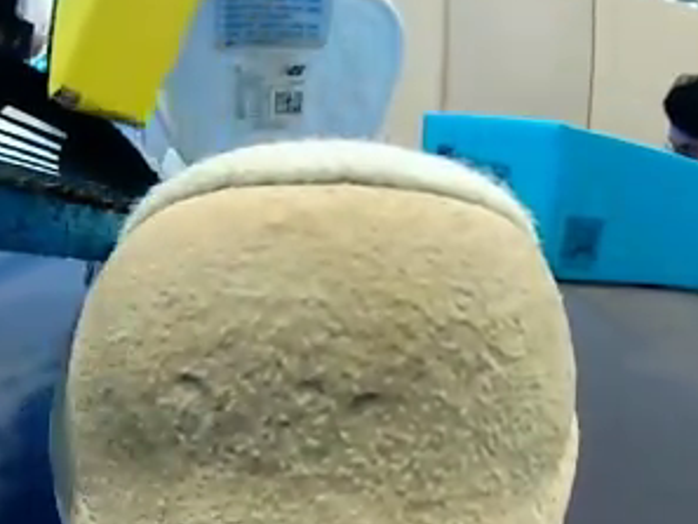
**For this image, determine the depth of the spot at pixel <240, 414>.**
about 0.050 meters

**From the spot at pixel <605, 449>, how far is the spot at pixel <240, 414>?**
about 0.200 meters

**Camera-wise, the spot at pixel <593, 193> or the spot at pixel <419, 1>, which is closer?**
the spot at pixel <593, 193>

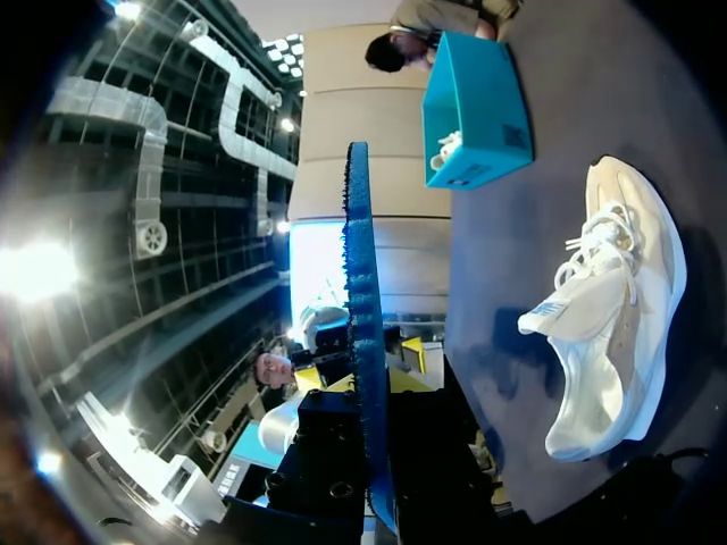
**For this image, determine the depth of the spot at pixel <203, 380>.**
about 4.643 meters

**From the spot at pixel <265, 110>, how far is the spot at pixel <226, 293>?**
about 5.275 meters

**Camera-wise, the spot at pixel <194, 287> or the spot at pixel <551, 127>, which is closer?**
the spot at pixel <551, 127>

